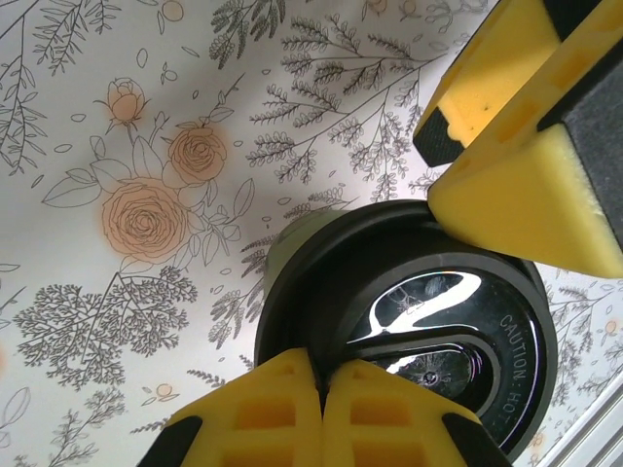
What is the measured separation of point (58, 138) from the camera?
0.17m

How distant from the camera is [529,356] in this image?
103 millimetres

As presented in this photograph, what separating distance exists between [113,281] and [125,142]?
68 mm

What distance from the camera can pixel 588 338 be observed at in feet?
0.87

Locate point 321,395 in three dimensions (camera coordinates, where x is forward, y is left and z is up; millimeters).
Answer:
(71, -1, -30)

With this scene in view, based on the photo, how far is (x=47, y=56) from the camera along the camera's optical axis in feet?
0.54

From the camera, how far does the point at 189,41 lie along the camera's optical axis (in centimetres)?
17.6

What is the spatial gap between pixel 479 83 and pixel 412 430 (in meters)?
0.12

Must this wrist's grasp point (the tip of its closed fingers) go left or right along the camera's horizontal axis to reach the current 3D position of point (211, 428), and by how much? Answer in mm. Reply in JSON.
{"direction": "left", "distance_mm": 18}

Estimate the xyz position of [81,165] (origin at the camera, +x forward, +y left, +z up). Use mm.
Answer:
(175, 108, 32)

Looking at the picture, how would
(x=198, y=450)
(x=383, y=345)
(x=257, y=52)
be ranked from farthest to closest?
1. (x=257, y=52)
2. (x=383, y=345)
3. (x=198, y=450)

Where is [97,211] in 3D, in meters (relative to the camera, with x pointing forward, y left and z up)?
(0.179, 0.103, 0.011)

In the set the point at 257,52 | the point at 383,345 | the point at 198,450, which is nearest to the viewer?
the point at 198,450

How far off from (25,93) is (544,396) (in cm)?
22.8

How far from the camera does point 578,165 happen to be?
6.3 cm

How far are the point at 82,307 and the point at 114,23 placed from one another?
0.439 ft

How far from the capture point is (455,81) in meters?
0.13

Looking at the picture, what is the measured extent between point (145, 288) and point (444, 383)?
15.0cm

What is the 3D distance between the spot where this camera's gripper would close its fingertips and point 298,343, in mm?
9

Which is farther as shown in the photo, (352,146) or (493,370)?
(352,146)

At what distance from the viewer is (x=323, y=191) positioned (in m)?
0.20

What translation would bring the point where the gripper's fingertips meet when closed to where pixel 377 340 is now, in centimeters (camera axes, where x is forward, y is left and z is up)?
(-0.5, -1.3, 1.0)

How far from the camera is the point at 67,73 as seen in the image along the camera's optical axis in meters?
0.17

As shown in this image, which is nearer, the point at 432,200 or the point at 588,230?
the point at 588,230

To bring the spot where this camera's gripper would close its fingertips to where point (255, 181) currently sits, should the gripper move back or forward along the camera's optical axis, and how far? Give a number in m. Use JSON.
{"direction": "forward", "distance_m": 0.100}

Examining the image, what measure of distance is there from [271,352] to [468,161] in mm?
68

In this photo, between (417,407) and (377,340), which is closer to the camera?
(417,407)
